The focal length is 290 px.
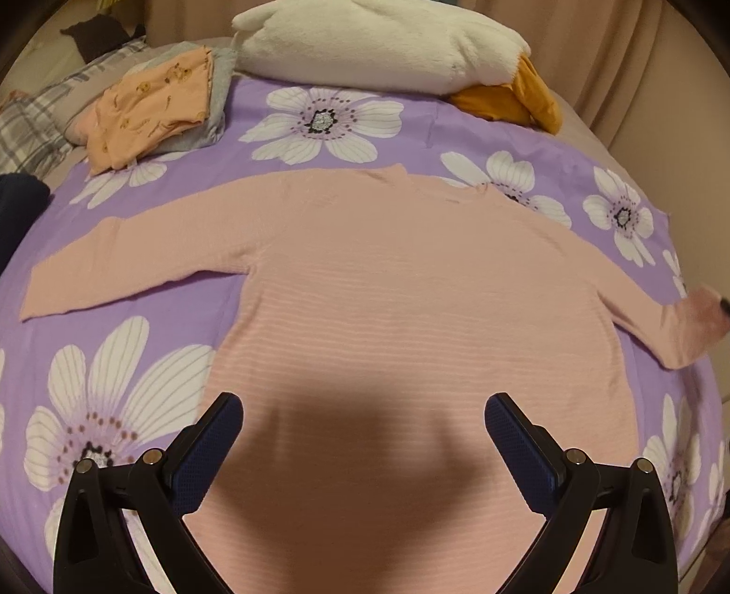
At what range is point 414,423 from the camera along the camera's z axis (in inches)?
6.65

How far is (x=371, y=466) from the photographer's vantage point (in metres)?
0.151

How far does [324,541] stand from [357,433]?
73mm

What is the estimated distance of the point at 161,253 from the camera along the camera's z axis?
21.9cm

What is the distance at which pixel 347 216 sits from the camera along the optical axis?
27.2cm

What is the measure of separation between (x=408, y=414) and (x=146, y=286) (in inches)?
9.25

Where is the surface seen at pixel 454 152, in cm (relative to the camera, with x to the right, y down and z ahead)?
(13.7, -22.4, 39.0)

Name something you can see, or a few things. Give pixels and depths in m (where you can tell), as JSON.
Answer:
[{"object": "purple flowered bedspread", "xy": [273, 144], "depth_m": 0.354}, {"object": "plaid pillow", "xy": [26, 126]}, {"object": "orange beak", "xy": [537, 96], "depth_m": 0.330}]

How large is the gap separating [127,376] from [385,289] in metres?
0.218

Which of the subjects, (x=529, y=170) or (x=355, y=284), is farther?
(x=529, y=170)

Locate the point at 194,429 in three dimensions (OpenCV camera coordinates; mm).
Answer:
(-56, 42, 74)

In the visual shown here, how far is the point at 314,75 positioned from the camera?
361 mm

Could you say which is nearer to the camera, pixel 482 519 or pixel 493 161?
pixel 482 519

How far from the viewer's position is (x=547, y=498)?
0.173 feet

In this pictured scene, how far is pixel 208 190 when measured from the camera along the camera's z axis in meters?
0.281

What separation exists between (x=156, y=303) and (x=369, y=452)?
20.5cm

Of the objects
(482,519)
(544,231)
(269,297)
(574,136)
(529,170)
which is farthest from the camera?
(574,136)

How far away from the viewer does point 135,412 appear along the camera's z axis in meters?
0.145
